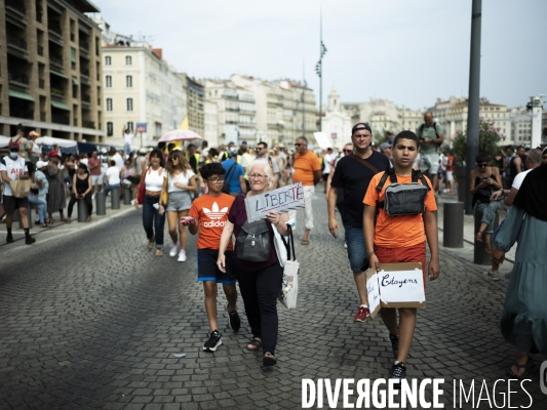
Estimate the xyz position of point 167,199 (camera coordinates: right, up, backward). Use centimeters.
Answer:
(-179, 10, -1025)

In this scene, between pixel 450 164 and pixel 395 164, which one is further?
pixel 450 164

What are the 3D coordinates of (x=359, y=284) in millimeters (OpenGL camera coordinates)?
(889, -821, -6290)

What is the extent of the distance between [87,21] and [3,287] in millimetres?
58149

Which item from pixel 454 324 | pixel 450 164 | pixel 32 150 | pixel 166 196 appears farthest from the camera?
pixel 450 164

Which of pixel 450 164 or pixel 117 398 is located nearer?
pixel 117 398

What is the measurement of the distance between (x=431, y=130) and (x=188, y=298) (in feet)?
27.3

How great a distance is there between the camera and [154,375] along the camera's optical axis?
4611 millimetres

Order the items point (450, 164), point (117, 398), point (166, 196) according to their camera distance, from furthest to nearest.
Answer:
1. point (450, 164)
2. point (166, 196)
3. point (117, 398)

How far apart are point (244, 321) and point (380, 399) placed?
2.36 m

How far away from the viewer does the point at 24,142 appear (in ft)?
53.1

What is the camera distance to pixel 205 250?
18.0 ft

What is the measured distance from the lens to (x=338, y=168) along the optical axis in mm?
6477

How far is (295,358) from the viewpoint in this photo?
16.4 feet

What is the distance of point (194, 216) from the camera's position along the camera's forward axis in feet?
18.6

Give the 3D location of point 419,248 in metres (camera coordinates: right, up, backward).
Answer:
(1.09, -0.33, -4.59)

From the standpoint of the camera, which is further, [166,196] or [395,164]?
[166,196]

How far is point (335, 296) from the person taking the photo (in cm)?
728

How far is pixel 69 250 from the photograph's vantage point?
11.4 metres

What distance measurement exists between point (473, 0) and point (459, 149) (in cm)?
1264

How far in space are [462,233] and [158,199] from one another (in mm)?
5542

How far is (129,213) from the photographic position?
768 inches

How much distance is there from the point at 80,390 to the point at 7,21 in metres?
44.3
